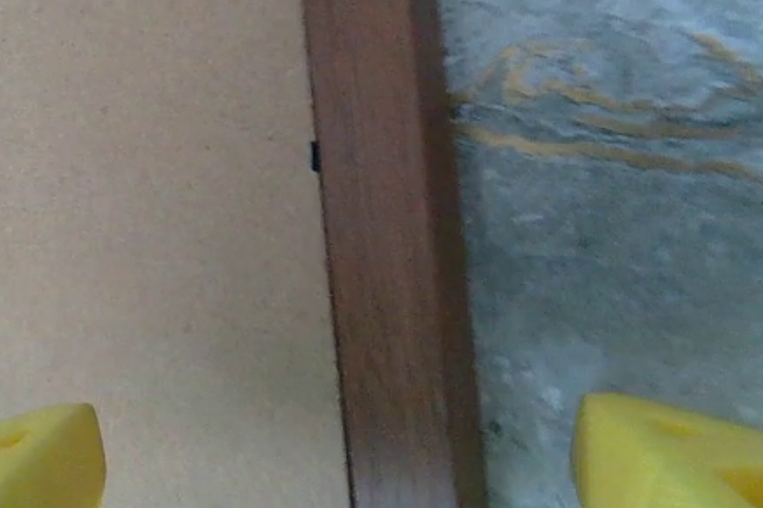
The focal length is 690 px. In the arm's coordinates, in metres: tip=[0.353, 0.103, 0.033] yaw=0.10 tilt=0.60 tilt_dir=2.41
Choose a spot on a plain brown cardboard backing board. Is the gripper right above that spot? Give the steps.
Plain brown cardboard backing board: pixel (41, 184)
Where the gripper would land: (362, 410)
Offset right in the image ≈ -0.069 m
Offset up in the image ≈ 0.033 m
Image right, in the arm's axes = (cos(yaw), sin(yaw)) = (cos(0.10), sin(0.10)) = (0.995, 0.100)
Image up, in the arm's axes = (-sin(yaw), cos(yaw)) = (-0.100, 0.995)
Move = offset right · image right + offset up · image up = -0.069 · (0.995, 0.100) + 0.033 · (-0.100, 0.995) = (-0.072, 0.026) m
Target = tip + move = (0.353, 0.103) + (-0.072, 0.026) = (0.281, 0.129) m
Length of the move = √((-0.072)² + 0.026²) = 0.077 m
Lined up (within 0.02 m)? 0.077 ≥ 0.02, so no
